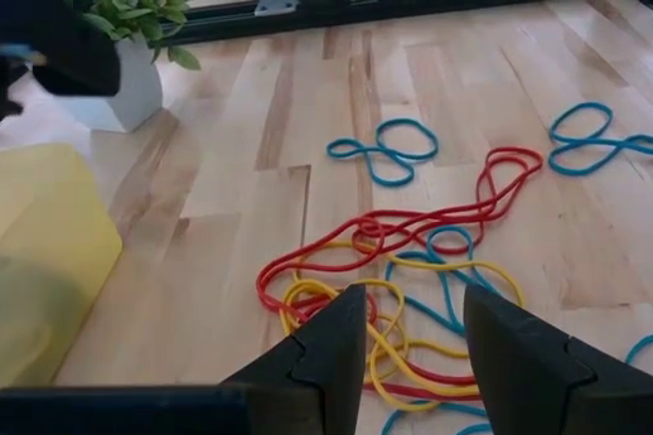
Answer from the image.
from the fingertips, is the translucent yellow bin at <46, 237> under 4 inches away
No.
